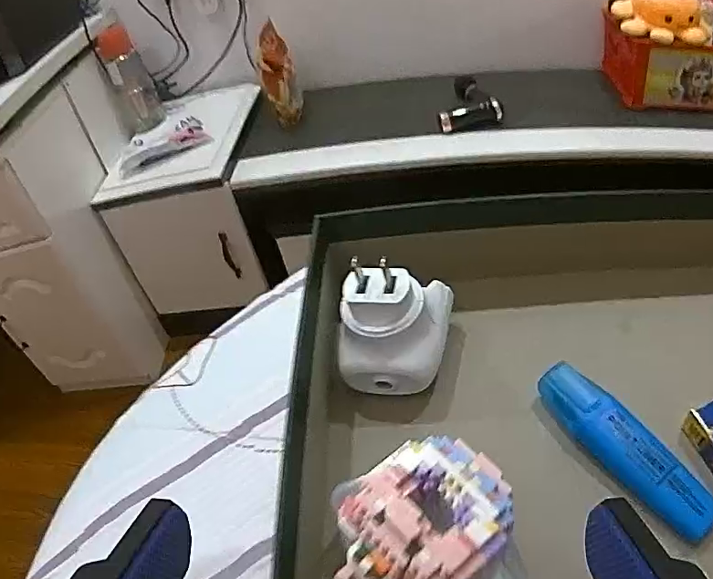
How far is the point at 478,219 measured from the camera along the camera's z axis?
0.28 m

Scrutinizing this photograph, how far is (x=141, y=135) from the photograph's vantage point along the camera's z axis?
1159 mm

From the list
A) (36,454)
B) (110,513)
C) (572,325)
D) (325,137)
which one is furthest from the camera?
(36,454)

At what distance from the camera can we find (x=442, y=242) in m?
0.29

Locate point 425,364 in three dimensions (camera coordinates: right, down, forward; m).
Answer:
(0.031, 0.033, 0.248)

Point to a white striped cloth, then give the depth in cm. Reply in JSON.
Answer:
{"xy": [178, 445], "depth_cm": 27.0}

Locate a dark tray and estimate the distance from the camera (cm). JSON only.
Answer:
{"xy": [297, 445], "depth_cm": 20.5}

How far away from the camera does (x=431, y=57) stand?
1.19m

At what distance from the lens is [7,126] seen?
823 millimetres

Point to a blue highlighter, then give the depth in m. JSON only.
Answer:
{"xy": [625, 449], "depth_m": 0.209}

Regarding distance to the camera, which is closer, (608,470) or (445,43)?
(608,470)

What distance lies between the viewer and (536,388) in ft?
0.83

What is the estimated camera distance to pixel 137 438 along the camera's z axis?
0.913ft

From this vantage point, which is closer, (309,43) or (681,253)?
(681,253)

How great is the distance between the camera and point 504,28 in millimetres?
1127

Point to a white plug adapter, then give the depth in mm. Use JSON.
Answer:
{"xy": [393, 336], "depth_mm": 242}

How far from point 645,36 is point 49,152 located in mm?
1139

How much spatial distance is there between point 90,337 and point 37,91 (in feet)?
1.74

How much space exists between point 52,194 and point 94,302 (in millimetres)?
239

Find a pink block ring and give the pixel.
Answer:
(424, 527)

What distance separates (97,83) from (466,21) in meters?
0.80

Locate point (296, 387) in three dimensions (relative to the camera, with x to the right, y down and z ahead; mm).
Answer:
(-24, 38, 216)

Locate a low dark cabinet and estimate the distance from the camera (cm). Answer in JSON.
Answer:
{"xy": [516, 126], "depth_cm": 100.3}
